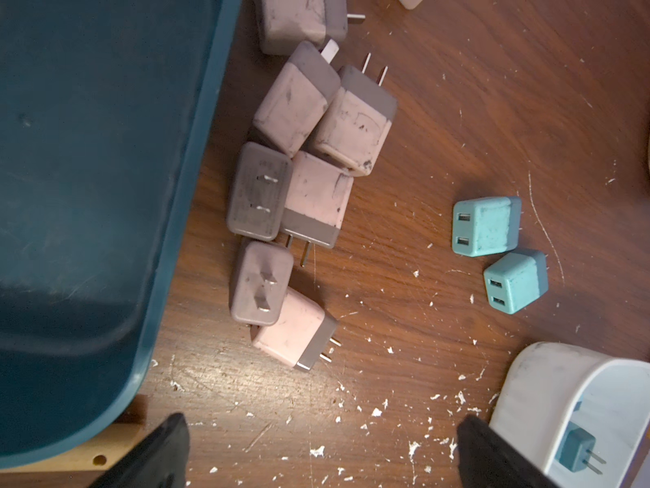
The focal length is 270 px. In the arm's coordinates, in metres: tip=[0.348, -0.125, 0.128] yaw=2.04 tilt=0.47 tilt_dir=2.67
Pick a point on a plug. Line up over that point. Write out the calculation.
Plug: at (295, 339)
Spot straight below the gripper: (276, 329)
Offset right in the picture ≈ 0.016 m
Offset up in the picture ≈ -0.018 m
Picture right, in the arm's axes = (cos(yaw), sin(yaw)) = (cos(2.04), sin(2.04)) = (-0.452, 0.892)
Picture up, in the arm's axes = (-sin(yaw), cos(yaw)) = (-0.892, -0.452)
Move = offset right × picture right + offset up × picture up = 0.016 × (-0.452, 0.892) + (-0.018) × (-0.892, -0.452) = (0.009, 0.022) m
New position = tip + move = (0.348, -0.125) + (0.009, 0.022) = (0.357, -0.103) m
Distance to move = √(0.009² + 0.022²) = 0.024 m
Already lined up (within 0.02 m)? 0.024 ≥ 0.02, so no
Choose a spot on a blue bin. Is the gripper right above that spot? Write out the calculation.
Blue bin: at (73, 92)
Spot straight below the gripper: (276, 329)
Offset right in the picture ≈ -0.089 m
Offset up in the picture ≈ 0.117 m
Picture right, in the arm's axes = (cos(yaw), sin(yaw)) = (cos(2.04), sin(2.04)) = (-0.452, 0.892)
Picture up, in the arm's axes = (-sin(yaw), cos(yaw)) = (-0.892, -0.452)
Move = offset right × picture right + offset up × picture up = -0.089 × (-0.452, 0.892) + 0.117 × (-0.892, -0.452) = (-0.064, -0.132) m
New position = tip + move = (0.348, -0.125) + (-0.064, -0.132) = (0.284, -0.257) m
Distance to move = √((-0.064)² + (-0.132)²) = 0.147 m
Lined up (within 0.02 m)? 0.147 ≥ 0.02, so no
